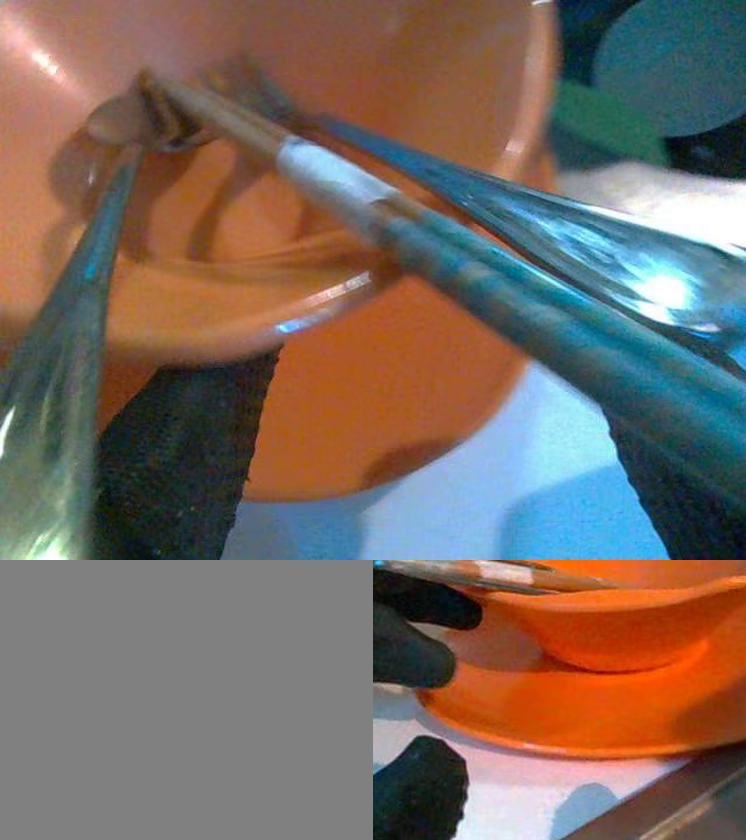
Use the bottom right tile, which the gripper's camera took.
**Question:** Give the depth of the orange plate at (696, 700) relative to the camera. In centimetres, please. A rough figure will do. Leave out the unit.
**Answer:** 22

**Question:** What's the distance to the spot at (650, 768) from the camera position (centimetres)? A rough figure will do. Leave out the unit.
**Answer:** 20

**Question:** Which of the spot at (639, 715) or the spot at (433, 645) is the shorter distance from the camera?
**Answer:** spot at (433, 645)

